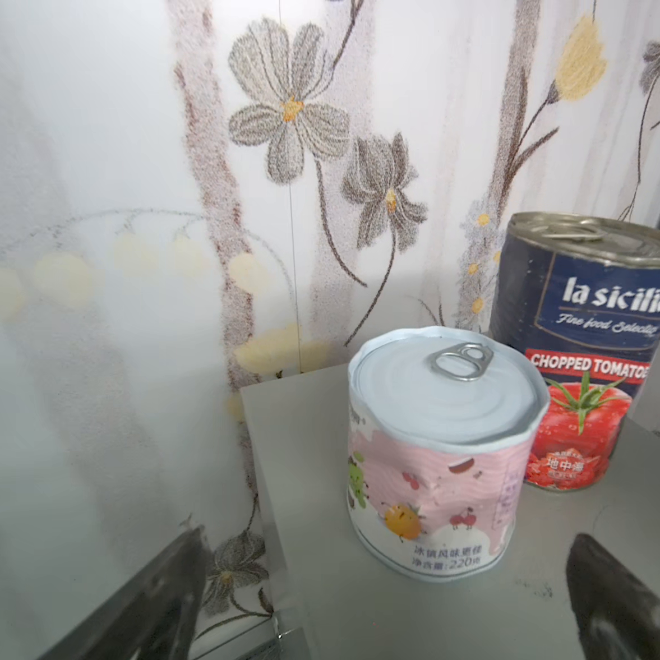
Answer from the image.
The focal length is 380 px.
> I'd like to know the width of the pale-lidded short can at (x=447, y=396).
0.060 m
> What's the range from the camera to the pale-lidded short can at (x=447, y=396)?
0.135 m
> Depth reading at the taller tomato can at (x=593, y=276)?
0.137 m
